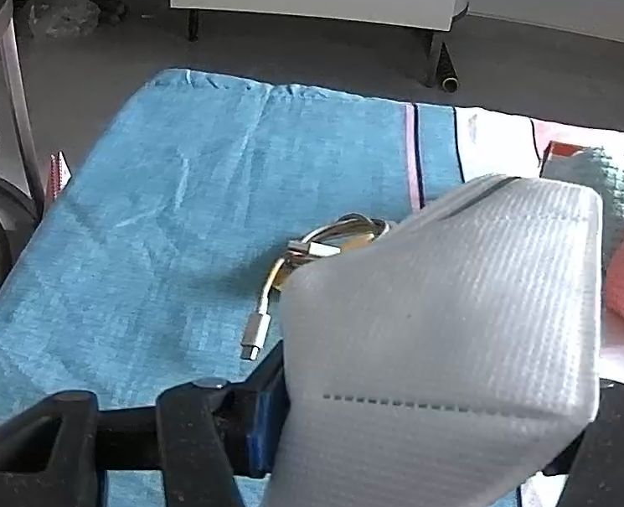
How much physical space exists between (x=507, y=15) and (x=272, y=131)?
1.225 meters

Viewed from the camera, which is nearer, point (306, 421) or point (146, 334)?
point (306, 421)

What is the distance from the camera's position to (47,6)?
1.184 metres

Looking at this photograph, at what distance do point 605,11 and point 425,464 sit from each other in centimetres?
162.4

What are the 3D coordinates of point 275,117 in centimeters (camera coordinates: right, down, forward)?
(-2.8, -9.9, 45.2)

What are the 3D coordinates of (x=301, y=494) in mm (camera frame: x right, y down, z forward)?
(-3, 43, 106)

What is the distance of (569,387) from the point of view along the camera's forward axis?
0.092m

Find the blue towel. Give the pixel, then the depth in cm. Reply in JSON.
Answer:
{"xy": [205, 176], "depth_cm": 39.7}

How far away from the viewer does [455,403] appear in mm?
98

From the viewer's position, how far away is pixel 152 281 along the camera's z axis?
323mm

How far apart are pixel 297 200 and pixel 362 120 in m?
0.102

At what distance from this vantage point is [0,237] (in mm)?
787

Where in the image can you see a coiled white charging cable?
(310, 250)

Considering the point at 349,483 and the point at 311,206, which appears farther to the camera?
the point at 311,206

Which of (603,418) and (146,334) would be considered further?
(146,334)

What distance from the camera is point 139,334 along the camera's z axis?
0.972 ft

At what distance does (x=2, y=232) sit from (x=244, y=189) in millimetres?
560

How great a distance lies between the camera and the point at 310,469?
106 millimetres

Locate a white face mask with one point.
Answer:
[455,319]

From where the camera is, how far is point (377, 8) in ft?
3.580
